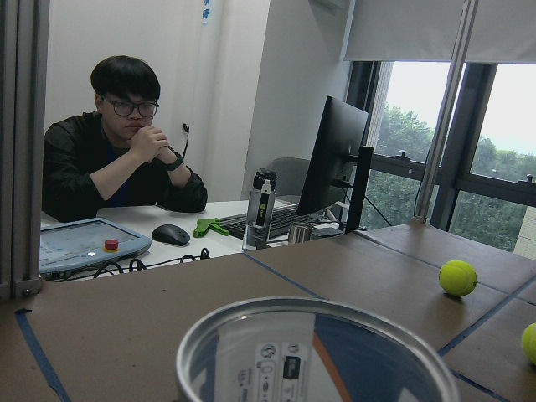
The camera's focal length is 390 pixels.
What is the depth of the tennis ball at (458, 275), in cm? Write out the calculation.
Actual size: about 6.5 cm
Edge pixels: (458, 260), (458, 296)
Apparent size = 296 - 260 = 36 px
Distance = focal length * actual size / apparent size = 390 * 6.5 / 36 = 70.4 cm
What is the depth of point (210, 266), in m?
0.695
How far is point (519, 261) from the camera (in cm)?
106.2
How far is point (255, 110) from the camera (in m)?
2.404
